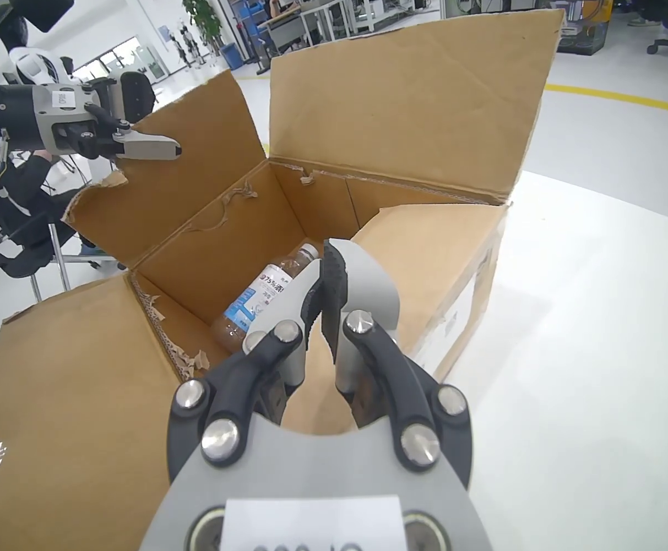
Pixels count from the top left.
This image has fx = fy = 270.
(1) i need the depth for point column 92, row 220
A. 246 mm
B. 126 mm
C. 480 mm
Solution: A
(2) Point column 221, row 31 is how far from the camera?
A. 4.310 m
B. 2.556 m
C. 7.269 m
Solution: A
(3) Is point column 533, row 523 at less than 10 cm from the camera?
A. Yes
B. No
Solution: B
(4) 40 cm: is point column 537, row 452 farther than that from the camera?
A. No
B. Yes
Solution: A
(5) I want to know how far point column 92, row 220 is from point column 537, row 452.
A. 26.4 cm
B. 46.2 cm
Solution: B
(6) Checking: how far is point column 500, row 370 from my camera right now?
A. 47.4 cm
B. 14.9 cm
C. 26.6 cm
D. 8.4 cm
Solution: C
